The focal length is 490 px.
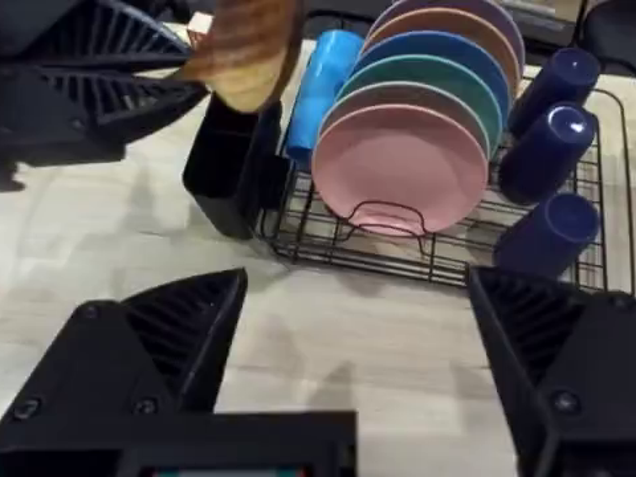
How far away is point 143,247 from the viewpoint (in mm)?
550

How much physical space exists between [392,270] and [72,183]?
385mm

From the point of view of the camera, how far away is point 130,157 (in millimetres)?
597

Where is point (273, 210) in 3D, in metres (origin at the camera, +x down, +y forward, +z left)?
(-0.031, 0.534, 0.048)

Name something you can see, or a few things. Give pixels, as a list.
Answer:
- black wire rack (449,252)

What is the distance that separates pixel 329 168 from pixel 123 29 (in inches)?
10.83

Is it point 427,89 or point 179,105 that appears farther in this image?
point 427,89

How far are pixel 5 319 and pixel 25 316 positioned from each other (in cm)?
1.9

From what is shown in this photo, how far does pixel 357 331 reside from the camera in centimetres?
50.9

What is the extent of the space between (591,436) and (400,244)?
453 mm

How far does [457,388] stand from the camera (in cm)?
48.4

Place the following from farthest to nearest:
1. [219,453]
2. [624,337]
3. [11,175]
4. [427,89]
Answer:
1. [427,89]
2. [11,175]
3. [624,337]
4. [219,453]

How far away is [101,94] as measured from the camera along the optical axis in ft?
0.81

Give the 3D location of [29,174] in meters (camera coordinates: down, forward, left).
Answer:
(-0.076, 0.589, 0.336)

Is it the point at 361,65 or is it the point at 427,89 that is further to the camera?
the point at 361,65

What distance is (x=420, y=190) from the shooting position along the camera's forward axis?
1.656 ft

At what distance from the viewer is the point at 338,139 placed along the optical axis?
0.48 m

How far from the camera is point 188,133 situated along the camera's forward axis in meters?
0.61
